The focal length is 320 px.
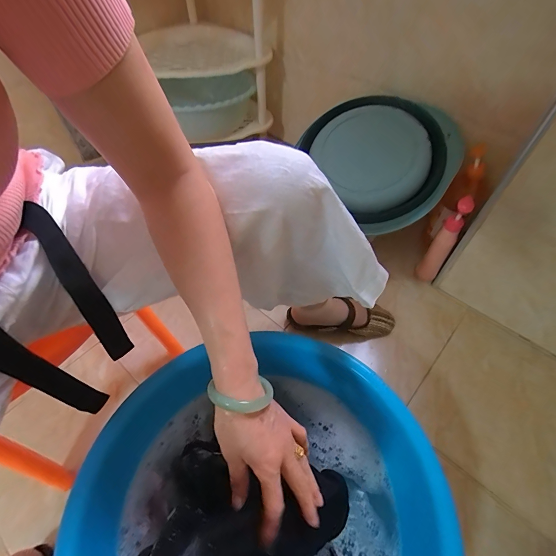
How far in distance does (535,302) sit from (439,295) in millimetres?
189

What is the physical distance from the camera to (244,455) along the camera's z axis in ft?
1.039

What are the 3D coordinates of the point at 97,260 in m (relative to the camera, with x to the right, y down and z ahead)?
(-0.217, -0.020, 0.389)

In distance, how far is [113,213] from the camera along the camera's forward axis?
14.51 inches

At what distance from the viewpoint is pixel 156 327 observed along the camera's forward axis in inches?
24.97

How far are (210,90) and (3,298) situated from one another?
3.539 ft

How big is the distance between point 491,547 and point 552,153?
2.100 feet

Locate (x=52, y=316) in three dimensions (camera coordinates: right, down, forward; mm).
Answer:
(-281, 48, 404)

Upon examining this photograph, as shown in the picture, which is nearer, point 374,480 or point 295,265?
point 295,265

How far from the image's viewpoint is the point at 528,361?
2.341 ft

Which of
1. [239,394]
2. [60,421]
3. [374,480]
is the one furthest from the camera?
[60,421]

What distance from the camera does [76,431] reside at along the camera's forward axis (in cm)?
63.8

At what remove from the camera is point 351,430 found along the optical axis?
56.5cm

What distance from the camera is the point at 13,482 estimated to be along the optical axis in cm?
56.1

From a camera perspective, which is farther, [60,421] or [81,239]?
[60,421]

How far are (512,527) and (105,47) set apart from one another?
82.6 cm

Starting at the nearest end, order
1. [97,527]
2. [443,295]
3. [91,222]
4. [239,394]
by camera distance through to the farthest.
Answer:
[239,394] → [91,222] → [97,527] → [443,295]

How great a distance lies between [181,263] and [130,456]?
1.167 ft

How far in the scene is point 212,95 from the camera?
1.156 meters

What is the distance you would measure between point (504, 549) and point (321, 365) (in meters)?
0.416

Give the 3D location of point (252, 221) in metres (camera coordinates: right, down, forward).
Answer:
(-0.027, -0.059, 0.342)

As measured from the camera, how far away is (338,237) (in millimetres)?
408
